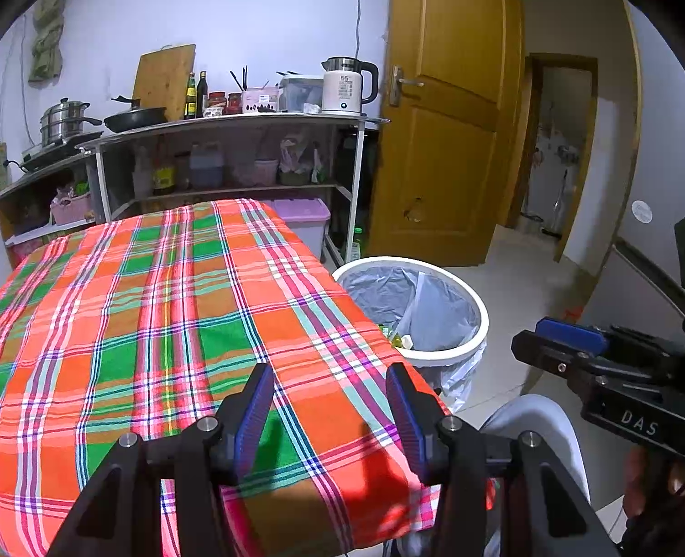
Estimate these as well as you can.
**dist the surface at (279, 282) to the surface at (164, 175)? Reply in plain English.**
My estimate is 113.7 cm.

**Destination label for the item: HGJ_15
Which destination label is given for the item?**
The destination label is HGJ_15.

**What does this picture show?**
A kitchen area with a cloth-covered table, a lined bin, shelves of cookware and containers, and a wooden door, seen past black gripper jaws.

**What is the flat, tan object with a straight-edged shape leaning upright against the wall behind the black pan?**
A cutting board

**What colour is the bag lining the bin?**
The bag lining the bin is a greyish blue.

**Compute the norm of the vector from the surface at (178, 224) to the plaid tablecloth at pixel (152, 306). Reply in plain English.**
Somewhere around 25.3 cm.

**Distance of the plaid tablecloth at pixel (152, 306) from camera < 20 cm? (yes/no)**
no

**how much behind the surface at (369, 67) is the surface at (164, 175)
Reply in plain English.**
I'd say 19.7 cm.

